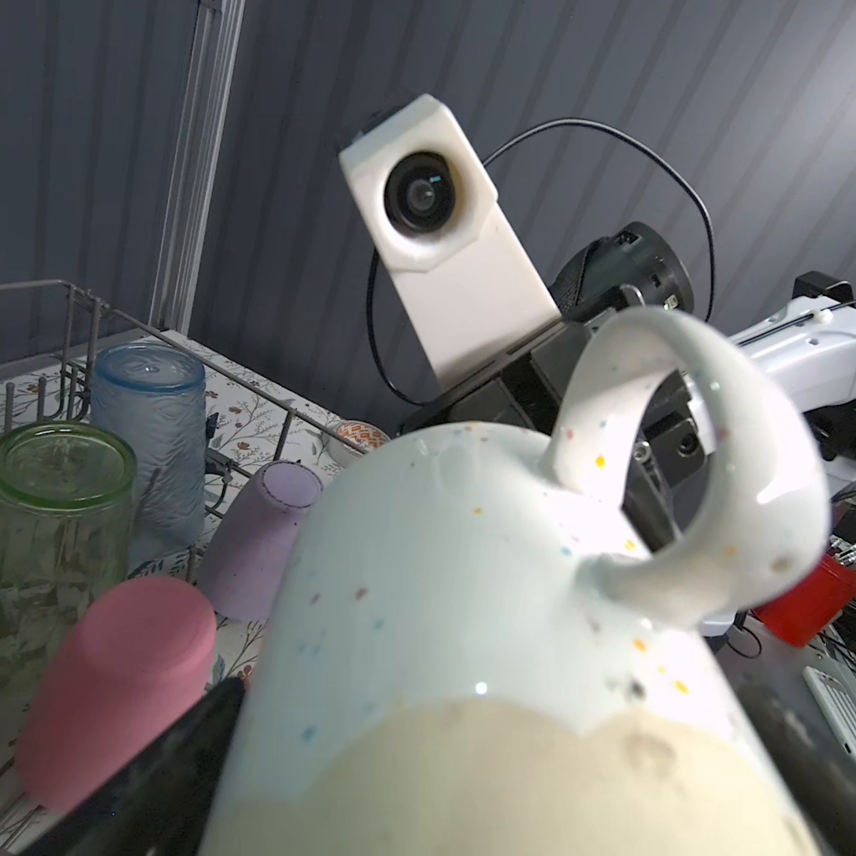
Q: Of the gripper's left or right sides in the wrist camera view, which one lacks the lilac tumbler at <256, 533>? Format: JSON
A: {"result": "right"}
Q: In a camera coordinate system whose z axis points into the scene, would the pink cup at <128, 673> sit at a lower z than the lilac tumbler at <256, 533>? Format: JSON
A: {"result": "yes"}
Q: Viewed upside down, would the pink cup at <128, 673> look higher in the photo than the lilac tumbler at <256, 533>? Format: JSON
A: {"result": "yes"}
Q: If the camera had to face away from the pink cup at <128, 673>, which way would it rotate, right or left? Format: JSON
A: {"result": "right"}
